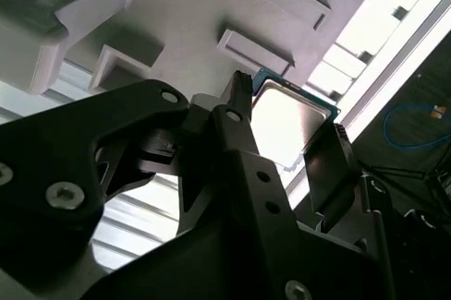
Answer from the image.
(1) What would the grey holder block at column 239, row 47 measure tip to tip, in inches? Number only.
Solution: 2.1
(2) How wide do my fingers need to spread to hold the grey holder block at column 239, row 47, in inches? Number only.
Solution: 0.7
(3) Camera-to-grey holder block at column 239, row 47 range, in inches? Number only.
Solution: 10.5
